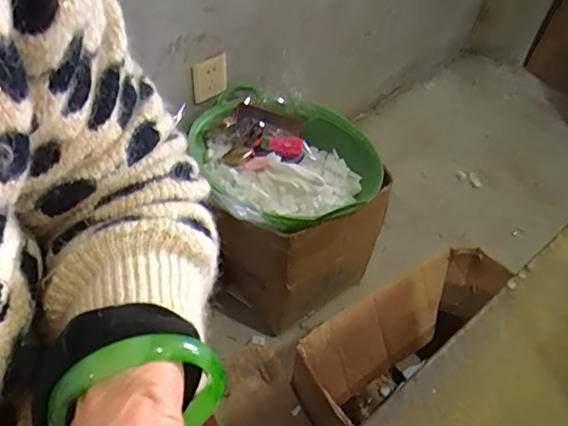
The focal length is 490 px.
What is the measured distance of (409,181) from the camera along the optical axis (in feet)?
4.902

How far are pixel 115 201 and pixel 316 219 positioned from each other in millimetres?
637

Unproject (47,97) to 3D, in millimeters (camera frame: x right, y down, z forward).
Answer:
(-96, -47, 195)

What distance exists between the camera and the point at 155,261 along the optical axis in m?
0.249

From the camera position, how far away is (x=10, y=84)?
165 mm

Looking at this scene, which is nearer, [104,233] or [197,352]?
[197,352]

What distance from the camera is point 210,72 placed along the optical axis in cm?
101.1

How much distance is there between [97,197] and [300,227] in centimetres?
61.8

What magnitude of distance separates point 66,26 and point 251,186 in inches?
30.24

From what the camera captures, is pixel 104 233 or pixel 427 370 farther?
pixel 427 370

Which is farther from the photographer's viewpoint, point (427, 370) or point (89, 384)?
point (427, 370)

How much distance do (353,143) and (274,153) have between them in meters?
0.171

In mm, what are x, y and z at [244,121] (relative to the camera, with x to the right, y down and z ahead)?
(-84, -192, 1034)

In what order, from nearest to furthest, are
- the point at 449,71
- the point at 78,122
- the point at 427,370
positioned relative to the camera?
the point at 78,122
the point at 427,370
the point at 449,71

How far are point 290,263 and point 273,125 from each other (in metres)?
0.323

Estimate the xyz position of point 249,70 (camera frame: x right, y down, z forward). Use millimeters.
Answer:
(-76, -313, 1081)

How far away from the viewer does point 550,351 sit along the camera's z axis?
1.010 feet

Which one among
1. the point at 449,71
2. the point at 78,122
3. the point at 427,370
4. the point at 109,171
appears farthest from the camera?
the point at 449,71

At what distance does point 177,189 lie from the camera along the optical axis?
0.284 metres

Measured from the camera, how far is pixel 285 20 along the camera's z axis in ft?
3.318

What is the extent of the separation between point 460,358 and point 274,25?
2.852ft

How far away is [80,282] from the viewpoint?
24.7 cm

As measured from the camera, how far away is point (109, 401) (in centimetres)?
17.6
